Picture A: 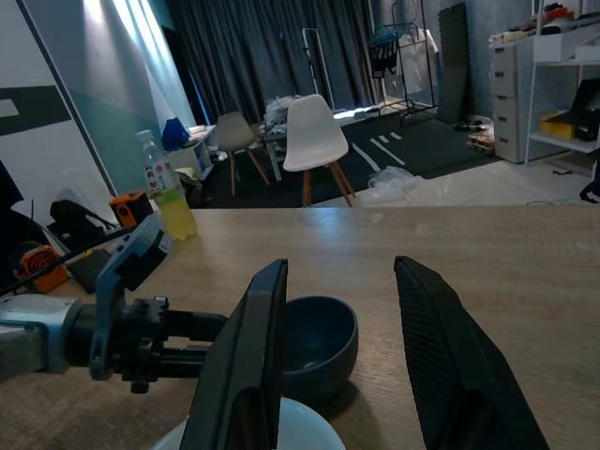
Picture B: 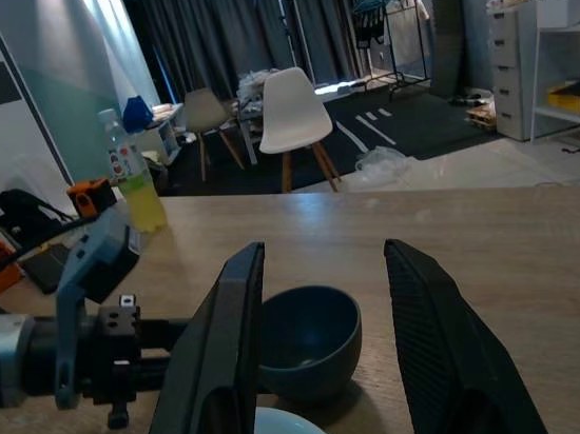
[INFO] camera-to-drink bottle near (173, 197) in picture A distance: 71 cm
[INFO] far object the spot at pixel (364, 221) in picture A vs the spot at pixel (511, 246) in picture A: The spot at pixel (364, 221) in picture A
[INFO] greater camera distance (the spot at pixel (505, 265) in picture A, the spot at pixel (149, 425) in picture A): The spot at pixel (505, 265) in picture A
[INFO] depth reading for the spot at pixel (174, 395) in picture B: 7 cm
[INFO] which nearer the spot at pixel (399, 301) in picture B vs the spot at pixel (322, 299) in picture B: The spot at pixel (399, 301) in picture B
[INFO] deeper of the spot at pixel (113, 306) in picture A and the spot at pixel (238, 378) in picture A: The spot at pixel (113, 306) in picture A
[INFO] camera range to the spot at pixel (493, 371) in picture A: 7 cm
